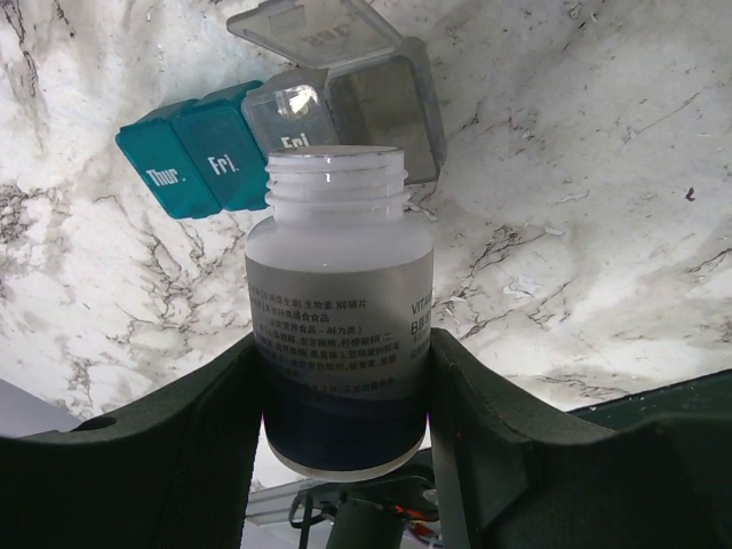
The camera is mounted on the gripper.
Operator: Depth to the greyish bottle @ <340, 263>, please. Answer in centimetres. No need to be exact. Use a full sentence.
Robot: In this image, the depth of the greyish bottle @ <340, 263> is roughly 10 cm.
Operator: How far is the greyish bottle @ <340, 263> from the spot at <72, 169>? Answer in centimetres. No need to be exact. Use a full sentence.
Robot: The vector from the greyish bottle @ <340, 263> to the spot at <72, 169> has a length of 19 cm.
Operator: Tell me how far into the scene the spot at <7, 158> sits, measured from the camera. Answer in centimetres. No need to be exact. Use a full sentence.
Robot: The estimated depth of the spot at <7, 158> from the camera is 22 cm.
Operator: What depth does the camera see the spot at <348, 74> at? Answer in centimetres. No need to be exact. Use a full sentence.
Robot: From the lens, the spot at <348, 74> is about 12 cm away.
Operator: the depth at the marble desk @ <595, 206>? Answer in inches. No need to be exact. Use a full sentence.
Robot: In this image, the depth of the marble desk @ <595, 206> is roughly 6 in.
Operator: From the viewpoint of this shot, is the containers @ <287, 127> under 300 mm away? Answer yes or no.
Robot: yes
